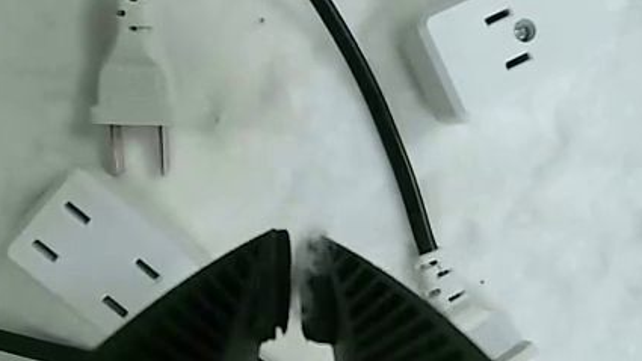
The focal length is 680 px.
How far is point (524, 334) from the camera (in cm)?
19.0
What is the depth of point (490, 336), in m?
0.18
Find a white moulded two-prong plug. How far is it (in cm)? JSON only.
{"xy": [135, 91], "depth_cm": 17.2}
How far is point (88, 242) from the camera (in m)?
0.17
